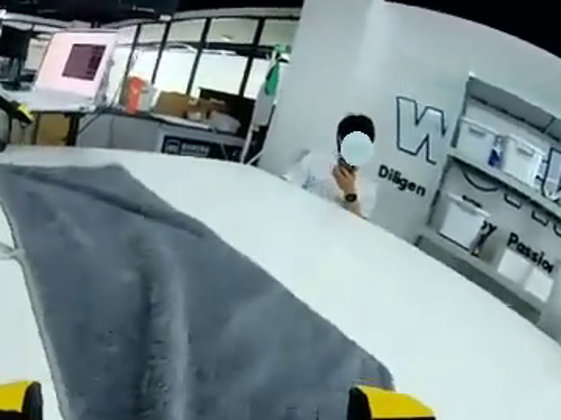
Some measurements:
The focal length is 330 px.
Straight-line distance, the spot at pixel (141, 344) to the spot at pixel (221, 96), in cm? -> about 413.9 cm
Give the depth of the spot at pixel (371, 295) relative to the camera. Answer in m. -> about 0.558 m
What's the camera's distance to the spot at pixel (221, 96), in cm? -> about 402.2 cm
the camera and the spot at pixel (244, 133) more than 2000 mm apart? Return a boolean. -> true
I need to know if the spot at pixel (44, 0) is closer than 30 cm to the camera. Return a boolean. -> false
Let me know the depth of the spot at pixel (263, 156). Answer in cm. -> about 309.7 cm
